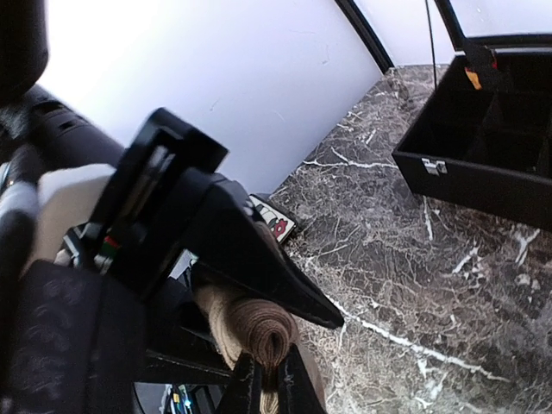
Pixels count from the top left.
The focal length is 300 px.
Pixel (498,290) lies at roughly 22.0 cm from the camera.
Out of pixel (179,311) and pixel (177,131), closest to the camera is pixel (177,131).
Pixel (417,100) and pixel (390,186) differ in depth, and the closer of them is pixel (390,186).
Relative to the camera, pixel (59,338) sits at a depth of 3.0 cm.
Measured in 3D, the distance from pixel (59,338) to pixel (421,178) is 37.4 cm.
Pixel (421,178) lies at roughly 33.0 cm from the camera.
